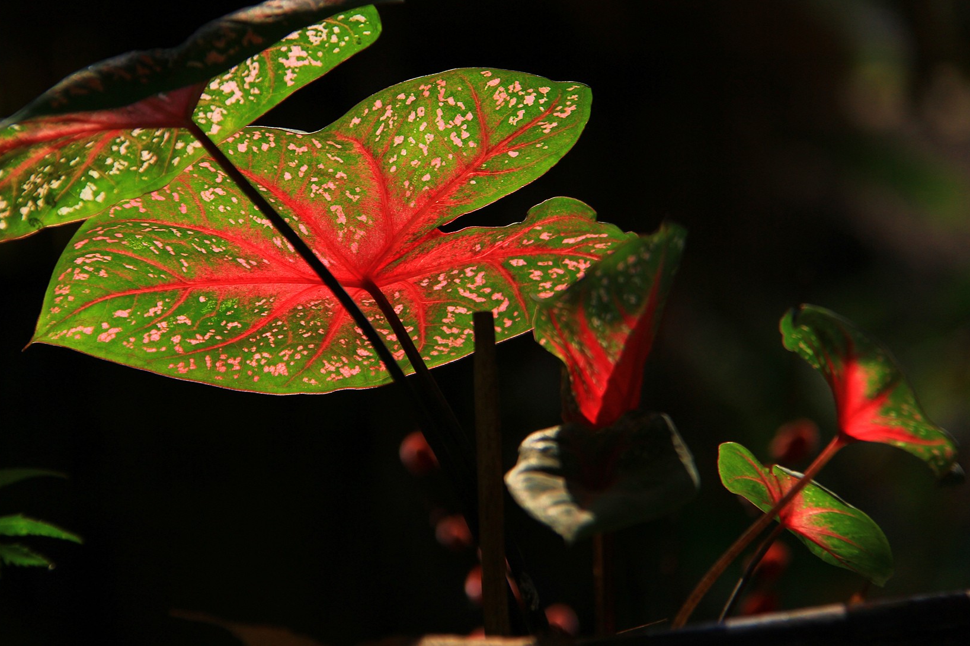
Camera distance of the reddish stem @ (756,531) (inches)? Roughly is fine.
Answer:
12 in.
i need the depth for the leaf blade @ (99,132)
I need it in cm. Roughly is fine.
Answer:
31 cm.
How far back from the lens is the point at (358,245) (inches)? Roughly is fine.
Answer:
15 in.
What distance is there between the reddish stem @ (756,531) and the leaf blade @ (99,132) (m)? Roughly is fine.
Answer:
0.26 m.
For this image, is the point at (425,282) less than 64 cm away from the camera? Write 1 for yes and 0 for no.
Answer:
1
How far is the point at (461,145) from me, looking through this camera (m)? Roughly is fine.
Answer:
0.36 m.
